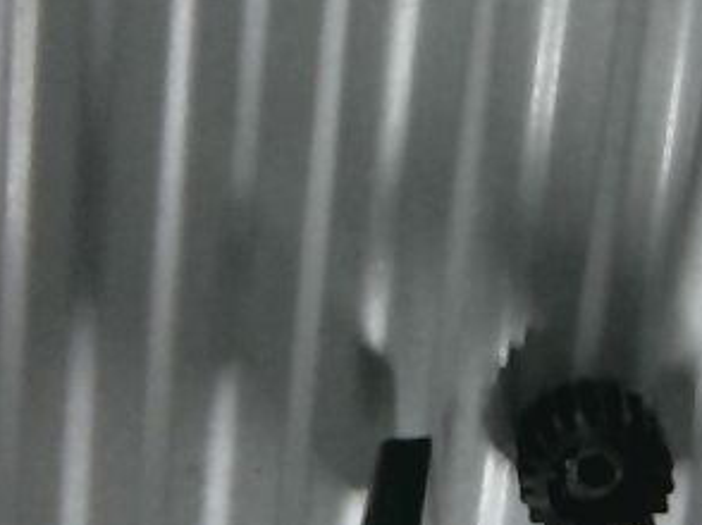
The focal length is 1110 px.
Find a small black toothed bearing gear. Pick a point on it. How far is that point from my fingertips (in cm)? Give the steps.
Where the fingertips would meet: at (576, 502), depth: about 16.0 cm
Small black toothed bearing gear: at (593, 459), depth: about 15.3 cm
Forward = object depth - fingertip depth = 15.3 - 16.0 = -0.7 cm
Right of the fingertips: about 0.2 cm
Down from the fingertips: about -0.8 cm
Total distance = sqrt(forward^2 + right^2 + down^2) = sqrt((-0.7)^2 + 0.2^2 + (-0.8)^2) = 1.1 cm
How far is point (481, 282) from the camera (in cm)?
15.9
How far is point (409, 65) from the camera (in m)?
0.15
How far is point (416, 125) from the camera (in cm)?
15.5
